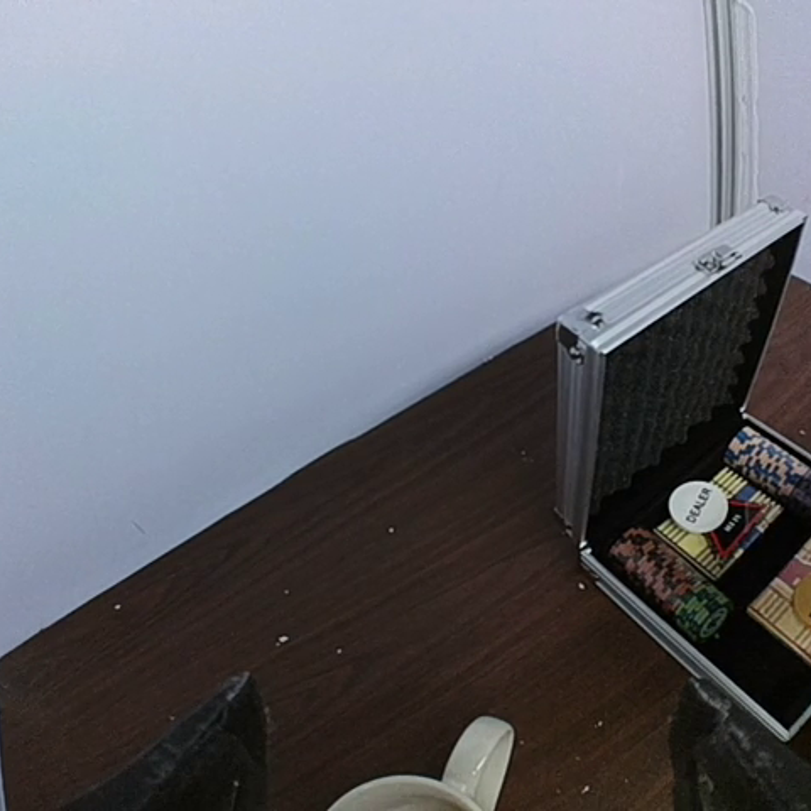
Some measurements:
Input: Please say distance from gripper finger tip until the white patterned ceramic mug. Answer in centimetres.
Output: 18.2
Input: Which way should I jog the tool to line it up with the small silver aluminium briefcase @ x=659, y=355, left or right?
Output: right
